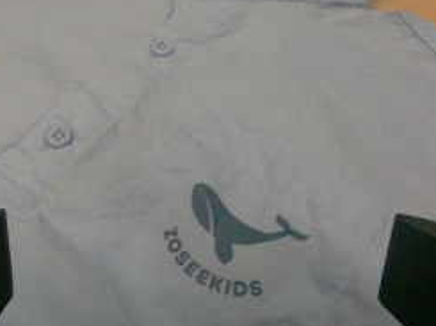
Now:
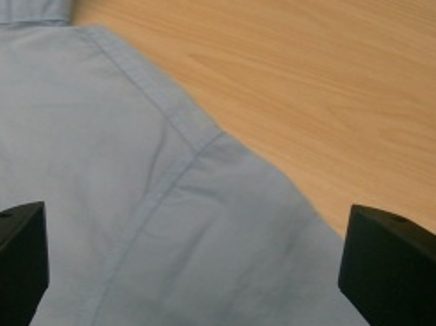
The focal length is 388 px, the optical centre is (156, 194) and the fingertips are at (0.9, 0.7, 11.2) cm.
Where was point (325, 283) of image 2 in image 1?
out of view
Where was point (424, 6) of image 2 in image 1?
out of view
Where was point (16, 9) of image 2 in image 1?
out of view
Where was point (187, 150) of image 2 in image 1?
out of view
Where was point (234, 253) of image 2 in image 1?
out of view
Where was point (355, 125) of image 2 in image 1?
out of view
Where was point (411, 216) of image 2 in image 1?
out of view
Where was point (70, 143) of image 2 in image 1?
[401, 109]
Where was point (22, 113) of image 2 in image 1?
[349, 78]
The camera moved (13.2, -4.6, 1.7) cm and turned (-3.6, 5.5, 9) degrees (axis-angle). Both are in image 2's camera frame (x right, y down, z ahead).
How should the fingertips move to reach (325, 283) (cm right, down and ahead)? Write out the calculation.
Match in image 1: out of view, so can't triangulate
Estimated depth ≈ 14.7 cm
Right of the camera = (x - centre x) · depth / focal length = (325 - 156) · 14.7 / 388 = 6.4 cm
Down from the camera = (y - centre y) · depth / focal length = (283 - 194) · 14.7 / 388 = 3.4 cm
Offset = (right, down, depth) - fingertips = (6.4, 3.4, 14.7) - (0.9, 0.7, 11.2) = (5.5, 2.7, 3.5) cm
Between the fingers? no
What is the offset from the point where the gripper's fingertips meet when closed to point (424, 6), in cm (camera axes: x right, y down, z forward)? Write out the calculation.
Match in image 1: out of view, so can't triangulate
Estimated depth ≈ 21.3 cm
Right of the camera ≈ 14.9 cm
Down from the camera ≈ -10.4 cm
Offset = (right, down, depth) - fingertips = (14.9, -10.4, 21.3) - (0.9, 0.7, 11.2) = (14.0, -11.1, 10.1) cm
Between the fingers? no
